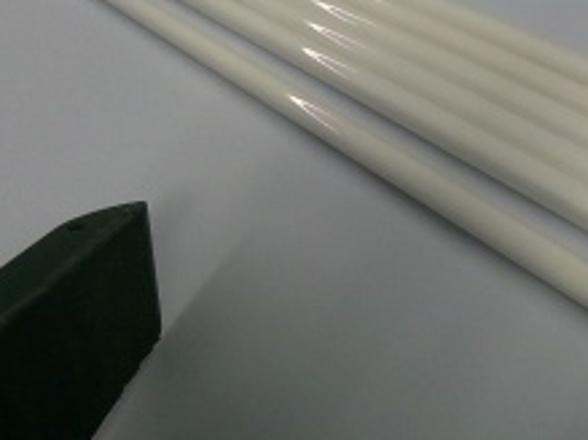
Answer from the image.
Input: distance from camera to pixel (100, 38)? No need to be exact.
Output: About 5 in
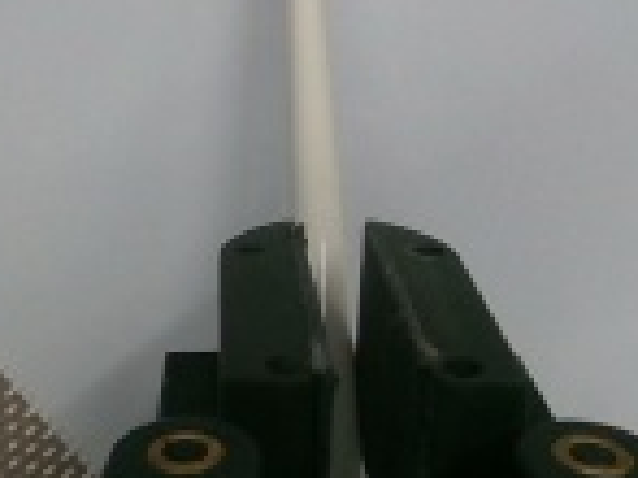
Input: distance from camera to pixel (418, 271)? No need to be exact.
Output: About 4 in
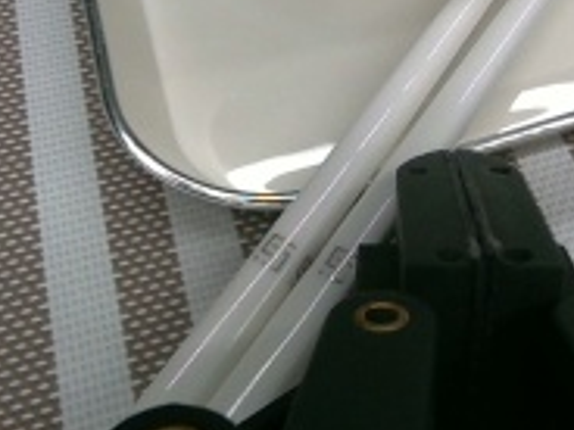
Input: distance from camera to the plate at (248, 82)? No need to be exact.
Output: About 6 in
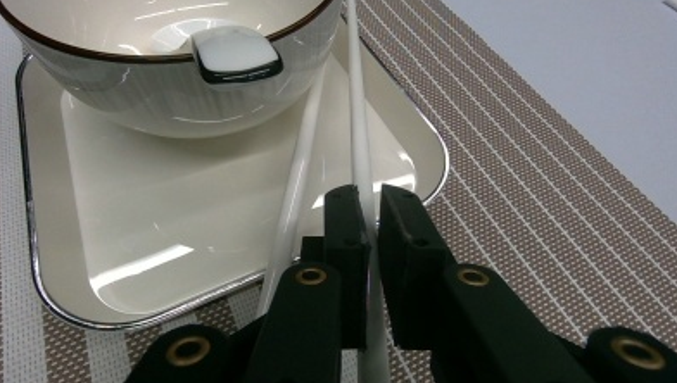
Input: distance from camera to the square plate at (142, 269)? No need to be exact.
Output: About 5 in
